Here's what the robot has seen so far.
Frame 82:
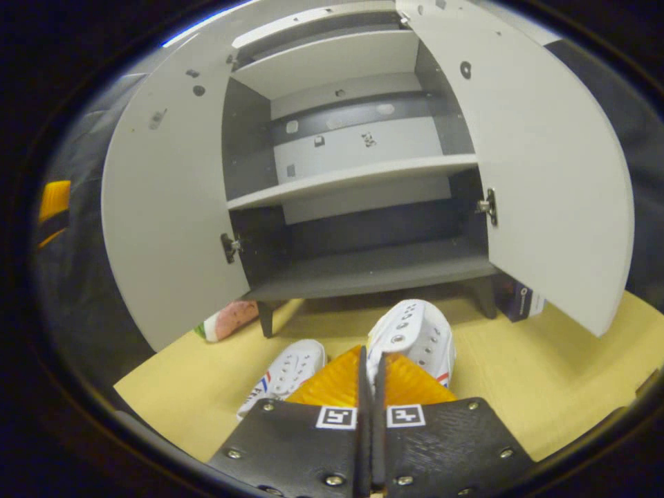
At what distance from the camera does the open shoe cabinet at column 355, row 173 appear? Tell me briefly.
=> It's roughly 32.6 cm from the lens.
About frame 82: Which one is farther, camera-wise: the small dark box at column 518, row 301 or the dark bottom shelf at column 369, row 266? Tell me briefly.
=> The dark bottom shelf lies farther out.
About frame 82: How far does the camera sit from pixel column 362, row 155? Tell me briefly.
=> Roughly 61.7 cm.
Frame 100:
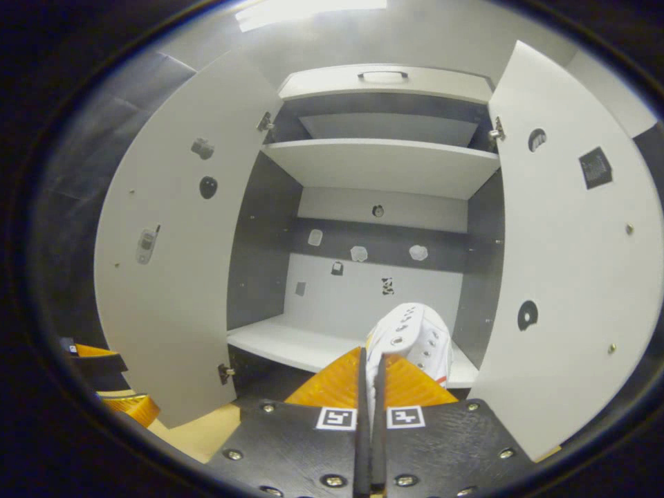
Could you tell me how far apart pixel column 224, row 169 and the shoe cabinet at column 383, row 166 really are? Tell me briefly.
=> Roughly 34.3 cm.
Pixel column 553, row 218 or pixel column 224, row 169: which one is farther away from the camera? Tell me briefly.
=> My answer is pixel column 224, row 169.
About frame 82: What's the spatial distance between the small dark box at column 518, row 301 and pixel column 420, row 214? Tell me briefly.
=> Somewhere around 38.8 cm.
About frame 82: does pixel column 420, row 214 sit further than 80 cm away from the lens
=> No
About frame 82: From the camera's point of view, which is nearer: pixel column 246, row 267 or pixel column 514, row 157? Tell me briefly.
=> Pixel column 514, row 157 is the nearer one.
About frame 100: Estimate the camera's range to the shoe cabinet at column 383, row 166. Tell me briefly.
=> It's roughly 47.3 cm from the lens.
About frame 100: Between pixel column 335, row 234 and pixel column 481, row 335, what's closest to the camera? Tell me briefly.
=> That would be pixel column 481, row 335.
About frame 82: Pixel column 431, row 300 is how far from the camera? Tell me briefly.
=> Maybe 46.4 cm.
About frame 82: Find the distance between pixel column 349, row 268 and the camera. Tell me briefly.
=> Somewhere near 46.2 cm.
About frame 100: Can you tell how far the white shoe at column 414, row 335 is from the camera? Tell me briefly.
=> The white shoe at column 414, row 335 sits about 13.2 cm away.
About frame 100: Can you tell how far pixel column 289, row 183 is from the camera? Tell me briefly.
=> Roughly 61.8 cm.
